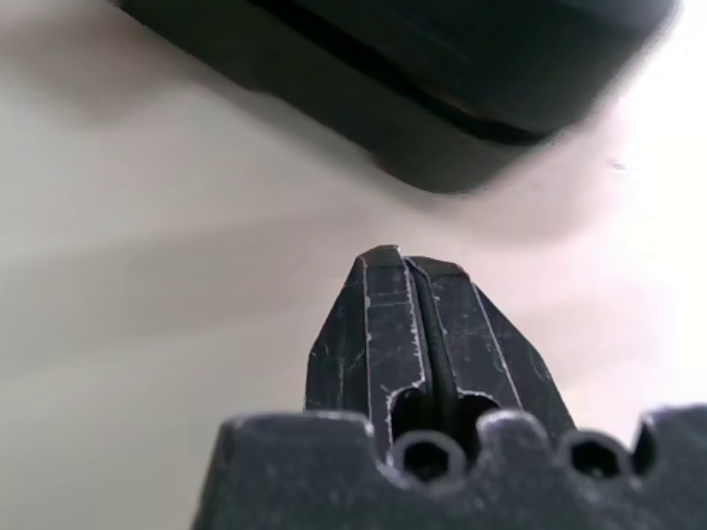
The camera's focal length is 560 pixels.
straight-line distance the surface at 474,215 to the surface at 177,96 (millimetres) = 80
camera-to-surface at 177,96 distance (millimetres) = 131
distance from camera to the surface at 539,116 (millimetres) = 118
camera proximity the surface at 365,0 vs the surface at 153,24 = surface at 365,0
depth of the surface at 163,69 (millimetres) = 133
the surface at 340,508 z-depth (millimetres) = 44
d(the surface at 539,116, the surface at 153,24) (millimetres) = 93
